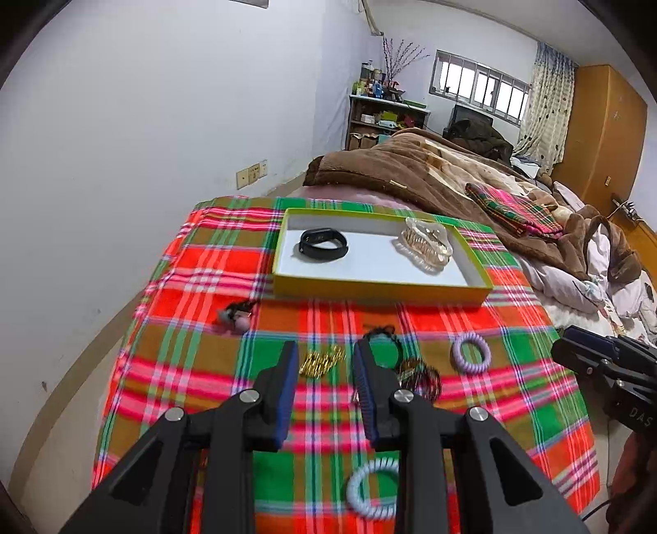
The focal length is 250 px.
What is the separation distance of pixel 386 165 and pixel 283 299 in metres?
0.484

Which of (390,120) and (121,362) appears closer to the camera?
(121,362)

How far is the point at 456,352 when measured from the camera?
9.22 inches

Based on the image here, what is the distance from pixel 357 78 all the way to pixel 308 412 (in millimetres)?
2642

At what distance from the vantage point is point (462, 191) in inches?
29.15

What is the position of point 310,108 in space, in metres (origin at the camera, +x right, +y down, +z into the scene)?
(-0.094, -1.162, 1.402)

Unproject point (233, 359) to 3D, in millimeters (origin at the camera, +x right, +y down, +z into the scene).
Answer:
(-85, 72, 218)

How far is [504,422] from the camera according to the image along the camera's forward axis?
0.179 metres

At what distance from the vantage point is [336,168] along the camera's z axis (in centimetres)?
55.0

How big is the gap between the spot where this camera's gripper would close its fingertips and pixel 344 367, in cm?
10.6

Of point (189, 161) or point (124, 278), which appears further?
point (189, 161)

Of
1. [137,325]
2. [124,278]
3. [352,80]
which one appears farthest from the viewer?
[352,80]

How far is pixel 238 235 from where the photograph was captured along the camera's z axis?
1.168 feet

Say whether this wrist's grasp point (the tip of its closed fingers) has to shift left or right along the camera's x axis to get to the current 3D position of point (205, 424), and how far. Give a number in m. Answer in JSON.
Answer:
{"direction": "left", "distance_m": 0.040}

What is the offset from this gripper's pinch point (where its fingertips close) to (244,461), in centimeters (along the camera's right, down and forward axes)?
(-2.2, 1.4, -7.7)

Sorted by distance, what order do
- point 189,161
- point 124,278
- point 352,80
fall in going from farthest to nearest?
point 352,80 → point 189,161 → point 124,278

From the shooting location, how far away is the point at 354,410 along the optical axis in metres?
0.196

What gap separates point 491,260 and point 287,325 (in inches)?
14.49

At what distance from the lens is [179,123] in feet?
2.157

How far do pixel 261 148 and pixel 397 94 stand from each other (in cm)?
155.5

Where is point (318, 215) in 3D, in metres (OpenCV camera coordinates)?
(-0.009, -0.100, 0.372)

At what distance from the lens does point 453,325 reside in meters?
0.270

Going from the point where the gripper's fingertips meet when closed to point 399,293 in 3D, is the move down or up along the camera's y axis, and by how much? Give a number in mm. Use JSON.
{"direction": "up", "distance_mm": 23}

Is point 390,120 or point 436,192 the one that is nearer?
point 436,192

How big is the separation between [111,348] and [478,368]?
1.078 m

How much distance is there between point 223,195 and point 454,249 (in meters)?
1.025

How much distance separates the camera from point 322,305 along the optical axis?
0.276 m
